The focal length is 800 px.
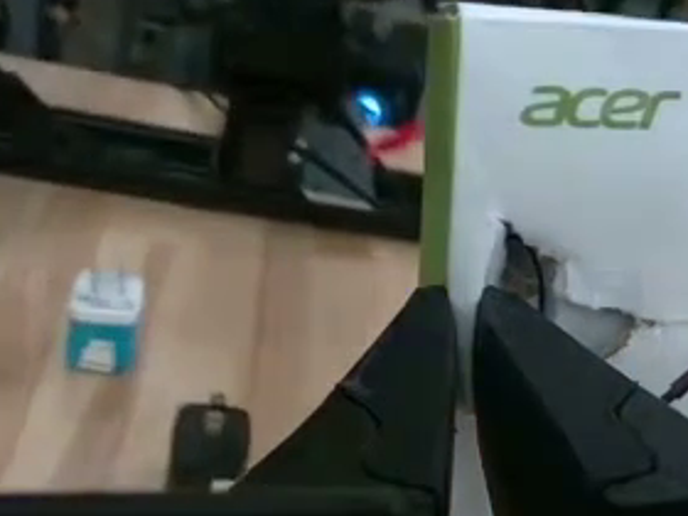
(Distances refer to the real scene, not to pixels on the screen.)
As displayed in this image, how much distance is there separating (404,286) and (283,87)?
0.151 metres

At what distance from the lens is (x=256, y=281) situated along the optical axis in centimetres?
49.9

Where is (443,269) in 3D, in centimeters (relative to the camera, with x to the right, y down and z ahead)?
(1.4, 0.1, 10.9)

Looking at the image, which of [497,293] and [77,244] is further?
[77,244]

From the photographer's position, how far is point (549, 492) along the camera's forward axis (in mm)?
72

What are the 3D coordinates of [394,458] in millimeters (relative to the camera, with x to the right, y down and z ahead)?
(4, 15, 64)

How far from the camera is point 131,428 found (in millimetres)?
386

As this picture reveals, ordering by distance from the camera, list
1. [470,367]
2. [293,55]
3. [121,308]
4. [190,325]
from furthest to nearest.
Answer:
[293,55] → [190,325] → [121,308] → [470,367]

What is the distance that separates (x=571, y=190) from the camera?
0.349 ft

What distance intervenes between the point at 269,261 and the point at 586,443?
0.459 metres

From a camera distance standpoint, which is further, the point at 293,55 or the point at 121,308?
the point at 293,55

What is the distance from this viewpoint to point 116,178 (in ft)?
1.772

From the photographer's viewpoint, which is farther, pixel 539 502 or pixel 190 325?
pixel 190 325

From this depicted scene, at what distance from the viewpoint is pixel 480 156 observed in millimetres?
105

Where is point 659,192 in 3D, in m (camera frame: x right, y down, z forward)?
(0.044, -0.009, 0.108)

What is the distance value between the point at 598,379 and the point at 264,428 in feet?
1.110

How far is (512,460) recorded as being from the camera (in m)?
0.083

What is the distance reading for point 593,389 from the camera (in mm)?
75

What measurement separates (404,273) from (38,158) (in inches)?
9.88

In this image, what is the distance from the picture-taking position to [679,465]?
2.41 inches

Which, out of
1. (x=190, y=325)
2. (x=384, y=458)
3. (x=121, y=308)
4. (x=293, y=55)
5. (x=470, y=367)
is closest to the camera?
(x=384, y=458)

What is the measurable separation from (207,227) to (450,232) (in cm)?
44.2
